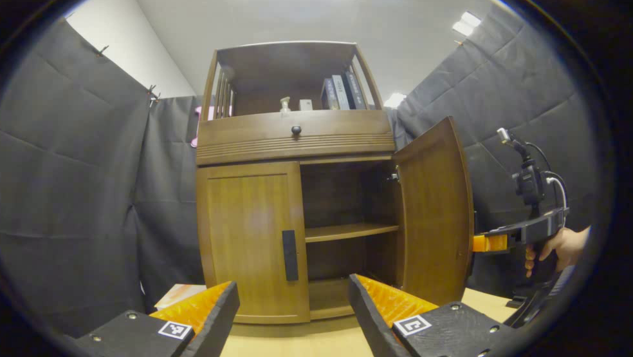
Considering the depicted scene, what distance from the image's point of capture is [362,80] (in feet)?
2.739

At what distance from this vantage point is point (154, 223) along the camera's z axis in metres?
0.895

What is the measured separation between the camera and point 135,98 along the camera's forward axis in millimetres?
897

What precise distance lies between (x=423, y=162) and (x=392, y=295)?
45.1 cm

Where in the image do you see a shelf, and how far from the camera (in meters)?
(350, 231), 0.605 meters

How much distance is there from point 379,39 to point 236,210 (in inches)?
112.96

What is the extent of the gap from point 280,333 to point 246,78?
4.057 feet

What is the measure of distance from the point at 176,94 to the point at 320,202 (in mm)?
2683

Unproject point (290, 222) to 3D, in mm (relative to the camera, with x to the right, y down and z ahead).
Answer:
(-67, 133, 532)

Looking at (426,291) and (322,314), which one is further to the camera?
(322,314)

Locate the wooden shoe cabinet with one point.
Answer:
(289, 138)

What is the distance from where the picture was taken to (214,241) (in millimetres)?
493

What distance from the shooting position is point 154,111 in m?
1.096

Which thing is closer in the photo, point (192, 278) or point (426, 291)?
point (426, 291)

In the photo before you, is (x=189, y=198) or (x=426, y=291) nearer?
(x=426, y=291)

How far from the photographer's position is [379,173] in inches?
28.08

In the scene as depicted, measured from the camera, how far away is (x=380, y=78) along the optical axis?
2.907 m

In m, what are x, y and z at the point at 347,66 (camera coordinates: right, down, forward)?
(0.171, -0.629, 0.879)

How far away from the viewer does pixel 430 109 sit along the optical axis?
120.0cm
